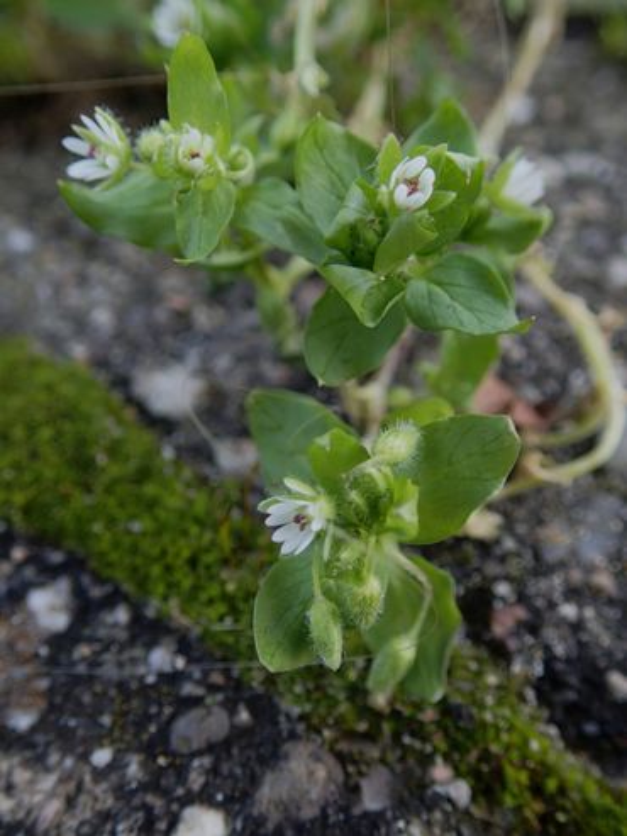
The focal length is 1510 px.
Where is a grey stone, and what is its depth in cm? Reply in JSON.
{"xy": [299, 784], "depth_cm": 15.2}
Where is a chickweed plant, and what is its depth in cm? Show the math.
Location: (360, 319)
Edge pixels: (304, 4), (441, 691)
Size in pixels = √((441 - 304)² + (691 - 4)²) = 701 px
True size ≈ 7.0 cm
Depth = focal length · true size / size in pixels = 1510 · 7.0 / 701 = 15.1 cm
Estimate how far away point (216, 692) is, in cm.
16.0
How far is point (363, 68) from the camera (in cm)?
22.2
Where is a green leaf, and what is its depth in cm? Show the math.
Location: (431, 633)
Edge pixels: (414, 557), (426, 701)
Size in pixels = √((426 - 414)² + (701 - 557)²) = 144 px
True size ≈ 1.5 cm
Depth = focal length · true size / size in pixels = 1510 · 1.5 / 144 = 15.7 cm
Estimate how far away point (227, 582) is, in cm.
16.8
